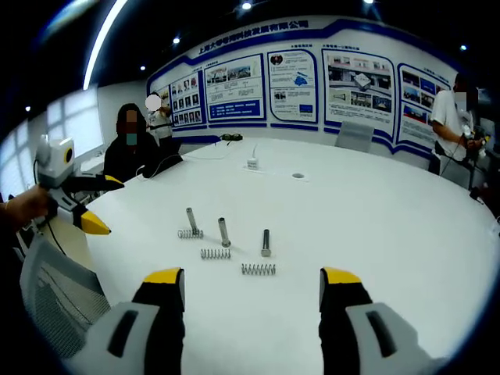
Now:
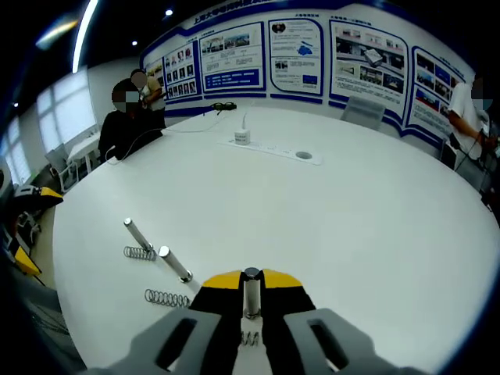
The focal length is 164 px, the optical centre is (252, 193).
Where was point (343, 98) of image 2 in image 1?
[336, 123]
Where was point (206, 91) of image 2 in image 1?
[211, 120]
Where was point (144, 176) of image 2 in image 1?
[178, 190]
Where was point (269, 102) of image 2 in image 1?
[271, 132]
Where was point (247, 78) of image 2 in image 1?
[249, 109]
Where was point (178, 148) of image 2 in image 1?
[201, 171]
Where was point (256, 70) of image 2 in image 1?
[257, 101]
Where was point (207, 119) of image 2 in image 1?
[219, 148]
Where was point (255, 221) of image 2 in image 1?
[267, 214]
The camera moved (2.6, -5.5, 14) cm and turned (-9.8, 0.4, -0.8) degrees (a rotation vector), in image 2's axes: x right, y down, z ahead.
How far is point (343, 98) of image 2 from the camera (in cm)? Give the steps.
In image 1: (336, 123)
Lens distortion: too large to triangulate
Depth by eye ≈ 145.9 cm
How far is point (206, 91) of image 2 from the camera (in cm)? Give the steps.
In image 1: (211, 120)
Lens distortion: too large to triangulate
Depth by eye ≈ 234.6 cm
